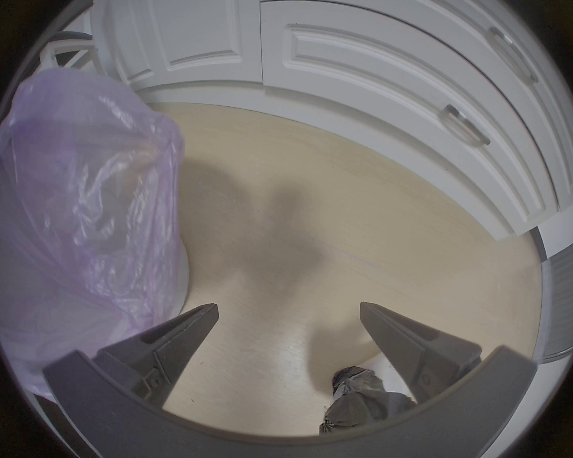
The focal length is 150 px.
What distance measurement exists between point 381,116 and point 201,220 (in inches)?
14.53

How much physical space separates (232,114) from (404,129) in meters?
0.407

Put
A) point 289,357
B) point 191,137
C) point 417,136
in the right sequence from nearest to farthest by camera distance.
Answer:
point 289,357, point 417,136, point 191,137

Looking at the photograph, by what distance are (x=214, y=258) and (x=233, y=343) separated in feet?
0.390

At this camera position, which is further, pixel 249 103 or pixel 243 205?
pixel 249 103

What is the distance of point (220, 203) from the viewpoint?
24.1cm

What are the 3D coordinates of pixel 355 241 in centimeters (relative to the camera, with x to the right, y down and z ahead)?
(10.5, 1.9, 22.3)

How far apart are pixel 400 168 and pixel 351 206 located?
18.4 cm

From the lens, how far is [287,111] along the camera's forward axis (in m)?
0.311

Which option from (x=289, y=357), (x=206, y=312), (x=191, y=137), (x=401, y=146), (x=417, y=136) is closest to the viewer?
(x=206, y=312)

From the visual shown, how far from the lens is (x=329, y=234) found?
226 millimetres

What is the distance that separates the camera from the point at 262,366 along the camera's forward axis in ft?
0.509

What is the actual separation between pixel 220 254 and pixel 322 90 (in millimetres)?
343

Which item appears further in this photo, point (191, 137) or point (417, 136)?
point (191, 137)

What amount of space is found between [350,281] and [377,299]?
51 millimetres

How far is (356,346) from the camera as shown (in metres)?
0.166

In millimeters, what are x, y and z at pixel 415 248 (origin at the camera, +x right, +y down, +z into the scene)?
(225, 33, 221)

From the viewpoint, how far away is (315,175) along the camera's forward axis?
0.267 m

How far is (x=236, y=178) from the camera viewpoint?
0.261 meters

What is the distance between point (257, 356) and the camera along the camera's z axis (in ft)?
0.526

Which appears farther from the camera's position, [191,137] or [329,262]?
[191,137]

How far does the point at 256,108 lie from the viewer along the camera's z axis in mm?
337

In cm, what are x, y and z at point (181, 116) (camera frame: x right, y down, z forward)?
(-32.3, -35.0, 35.2)
